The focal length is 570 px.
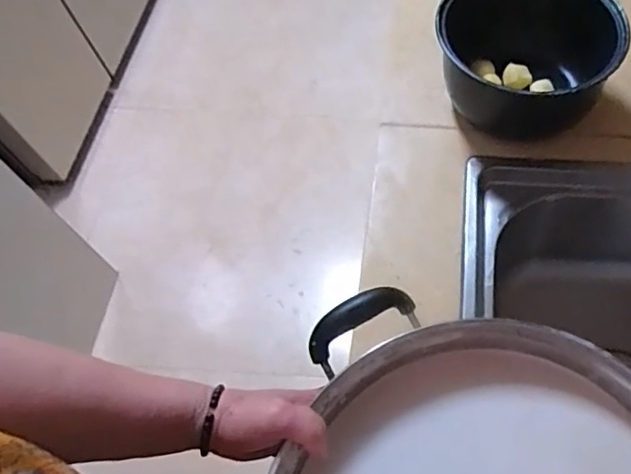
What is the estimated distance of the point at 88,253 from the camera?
1.50 metres

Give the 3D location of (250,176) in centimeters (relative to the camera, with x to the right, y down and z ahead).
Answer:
(-17.9, -17.5, 171.2)

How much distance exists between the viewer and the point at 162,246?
5.373 feet

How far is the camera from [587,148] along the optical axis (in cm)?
64.1

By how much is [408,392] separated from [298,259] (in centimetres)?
107.0

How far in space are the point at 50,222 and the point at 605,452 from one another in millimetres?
1192

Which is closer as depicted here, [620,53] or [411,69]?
[620,53]

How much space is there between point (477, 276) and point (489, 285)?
0.02 m

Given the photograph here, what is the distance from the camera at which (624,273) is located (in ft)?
2.34

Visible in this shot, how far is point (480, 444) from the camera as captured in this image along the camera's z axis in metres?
0.45

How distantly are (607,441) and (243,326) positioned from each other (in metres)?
1.14

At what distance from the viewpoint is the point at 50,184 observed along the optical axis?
1.71 metres

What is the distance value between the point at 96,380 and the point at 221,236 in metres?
1.24

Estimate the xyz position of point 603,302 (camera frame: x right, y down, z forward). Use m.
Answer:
(0.391, 0.089, 0.726)

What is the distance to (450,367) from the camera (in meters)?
0.47

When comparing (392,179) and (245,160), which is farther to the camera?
(245,160)

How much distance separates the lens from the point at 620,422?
16.98 inches

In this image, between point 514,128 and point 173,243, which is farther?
point 173,243

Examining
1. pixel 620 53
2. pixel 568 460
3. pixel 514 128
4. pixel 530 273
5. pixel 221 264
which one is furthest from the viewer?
pixel 221 264

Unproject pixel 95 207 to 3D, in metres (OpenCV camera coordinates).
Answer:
(-0.585, -0.081, 1.687)

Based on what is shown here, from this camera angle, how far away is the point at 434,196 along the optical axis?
64.8 centimetres

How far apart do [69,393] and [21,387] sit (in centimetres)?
2.7

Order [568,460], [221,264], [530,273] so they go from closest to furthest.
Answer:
[568,460] < [530,273] < [221,264]
